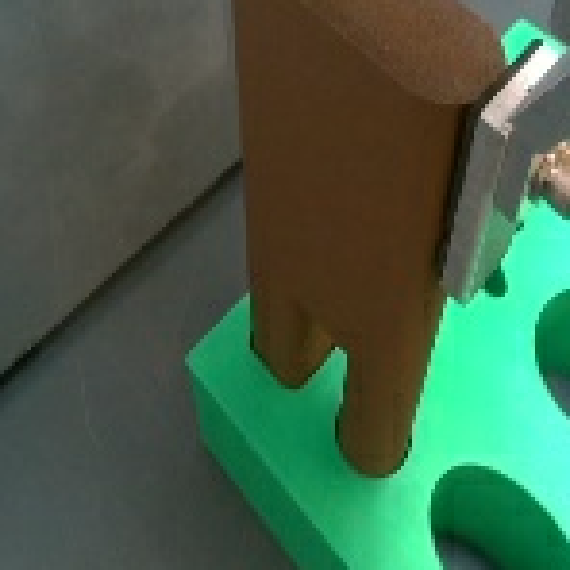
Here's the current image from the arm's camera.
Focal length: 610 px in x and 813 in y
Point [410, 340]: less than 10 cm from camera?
no

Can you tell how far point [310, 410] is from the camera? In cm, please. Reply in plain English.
From the viewpoint of this photo, point [310, 410] is 21.2 cm away.

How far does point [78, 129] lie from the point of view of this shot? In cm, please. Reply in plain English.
From the lens, point [78, 129] is about 28.3 cm away.

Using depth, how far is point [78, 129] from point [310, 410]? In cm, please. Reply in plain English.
The straight-line distance between point [78, 129] and point [310, 410] is 15.3 cm.

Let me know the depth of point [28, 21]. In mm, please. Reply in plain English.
In this image, the depth of point [28, 21] is roughly 270 mm.

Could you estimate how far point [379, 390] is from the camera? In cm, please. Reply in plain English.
Point [379, 390] sits 17.1 cm from the camera.

